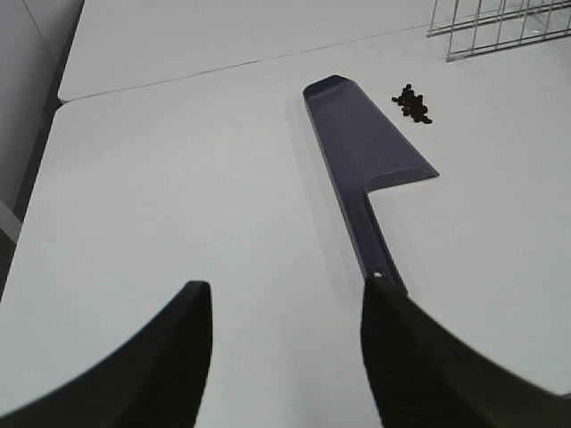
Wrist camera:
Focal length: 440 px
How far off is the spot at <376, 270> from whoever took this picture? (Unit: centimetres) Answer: About 40.9 centimetres.
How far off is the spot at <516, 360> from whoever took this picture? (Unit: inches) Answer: About 13.5 inches.
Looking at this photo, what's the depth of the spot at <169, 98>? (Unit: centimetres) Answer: About 63.7 centimetres.
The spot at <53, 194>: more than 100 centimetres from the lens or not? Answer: No.
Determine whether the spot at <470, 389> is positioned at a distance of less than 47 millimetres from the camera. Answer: No.
